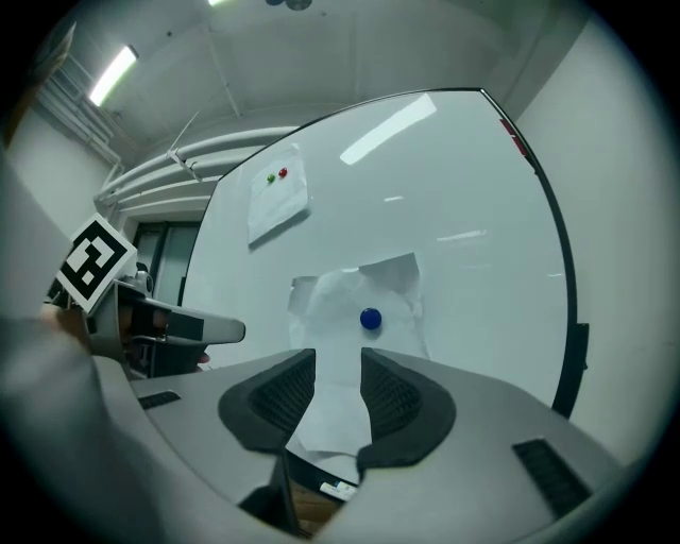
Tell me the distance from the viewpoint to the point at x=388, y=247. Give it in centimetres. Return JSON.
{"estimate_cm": 23.3}
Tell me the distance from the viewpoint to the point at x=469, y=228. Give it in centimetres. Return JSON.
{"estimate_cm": 18.7}
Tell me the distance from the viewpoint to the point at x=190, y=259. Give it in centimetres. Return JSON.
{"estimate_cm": 62.6}
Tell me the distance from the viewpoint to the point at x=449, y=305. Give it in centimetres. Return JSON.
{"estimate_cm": 17.9}
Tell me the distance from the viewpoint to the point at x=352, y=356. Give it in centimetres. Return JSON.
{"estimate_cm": 21.4}
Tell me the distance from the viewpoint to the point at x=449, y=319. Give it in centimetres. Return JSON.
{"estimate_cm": 17.5}
